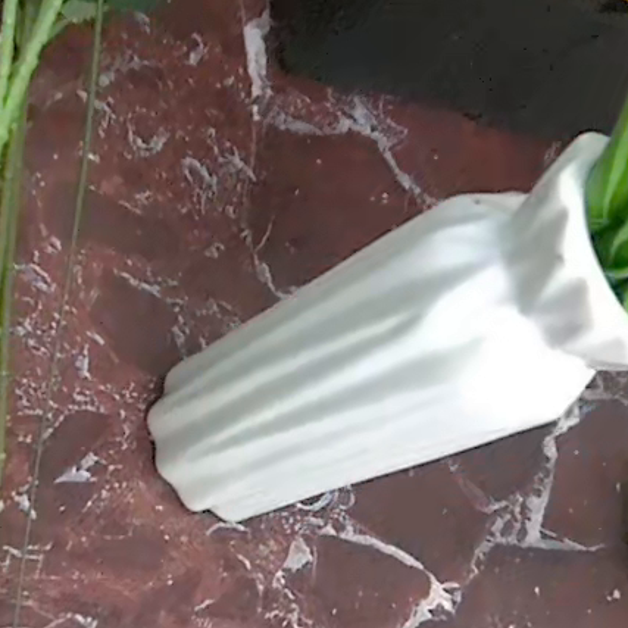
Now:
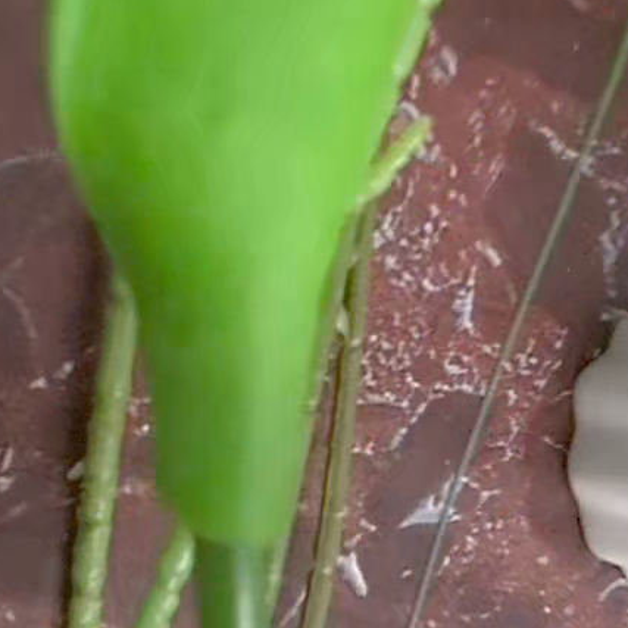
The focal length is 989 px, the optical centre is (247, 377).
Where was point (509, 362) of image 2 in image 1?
[118, 395]
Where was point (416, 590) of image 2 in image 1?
[70, 519]
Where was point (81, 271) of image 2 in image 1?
out of view
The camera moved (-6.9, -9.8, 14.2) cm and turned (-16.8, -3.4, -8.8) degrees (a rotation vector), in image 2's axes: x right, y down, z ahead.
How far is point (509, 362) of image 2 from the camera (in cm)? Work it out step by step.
Same point in image 1: (118, 395)
Lens distortion: small
Corrected for the turn = (118, 395) rotated by (16.8, 3.4, 8.8) degrees = (195, 83)
Disparity in x = 195 − 509 = -314 px
Pixels from centre = 195 − 247 = -52 px
Depth = (focal length × move right − pixels from centre × move ahead) ÷ disparity = (989 × (-6.9) − (-52) × 14.2) ÷ (-314) = (-6824.1 − (-738.4)) ÷ (-314) = -6085.7 ÷ (-314) = 19.4 cm
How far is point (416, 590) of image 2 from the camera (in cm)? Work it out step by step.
Same point in image 1: (70, 519)
Lens distortion: small, but non-square pixels can throw off triangulation
Depth ≈ 18.5 cm
